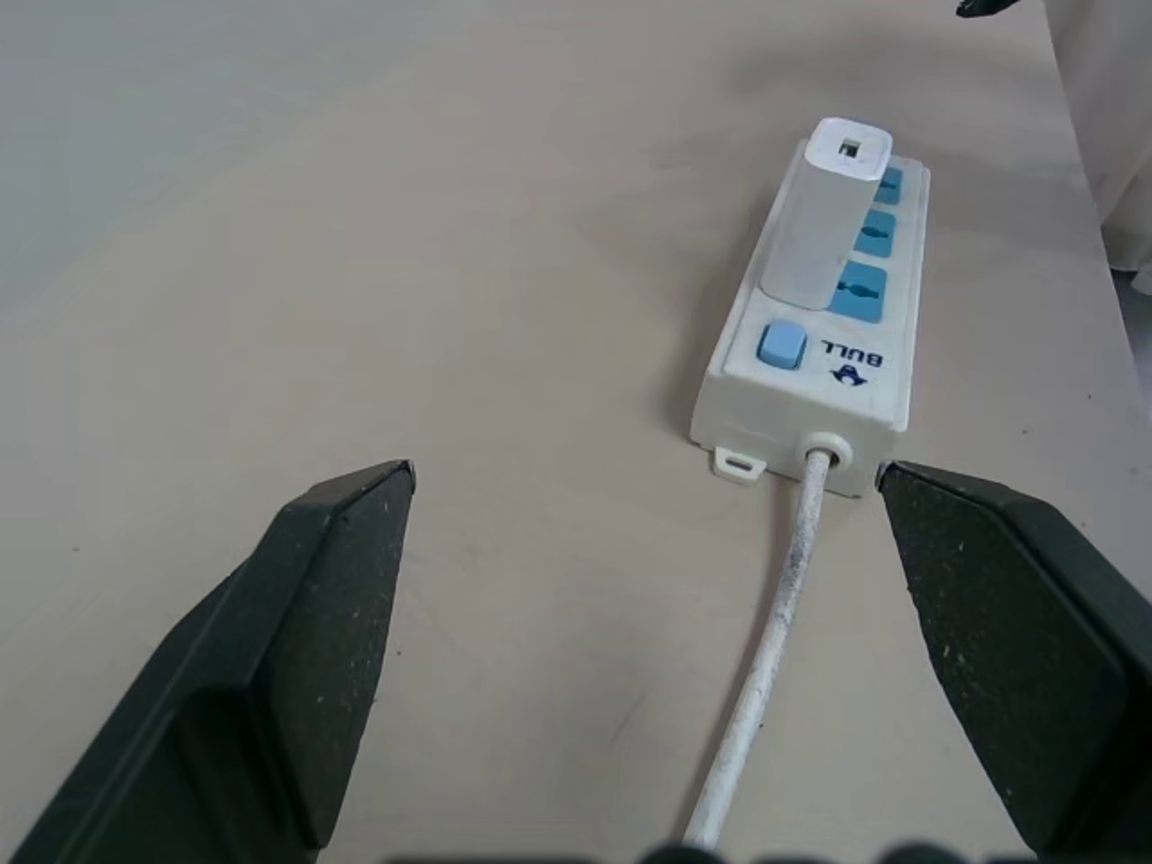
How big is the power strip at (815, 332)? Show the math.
Actual size ≈ 8.5 cm
Edges: (790, 475), (843, 181)
Size in pixels = √((843 - 790)² + (475 - 181)²) = 299 px
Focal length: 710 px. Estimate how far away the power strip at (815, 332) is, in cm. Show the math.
Depth = focal length × actual size / size in pixels = 710 × 8.5 / 299 = 20.2 cm
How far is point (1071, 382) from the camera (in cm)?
26.4
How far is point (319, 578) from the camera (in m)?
0.07
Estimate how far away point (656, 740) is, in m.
0.17
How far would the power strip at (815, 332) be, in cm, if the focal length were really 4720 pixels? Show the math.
Depth = focal length × actual size / size in pixels = 4720 × 8.5 / 299 = 134.2 cm
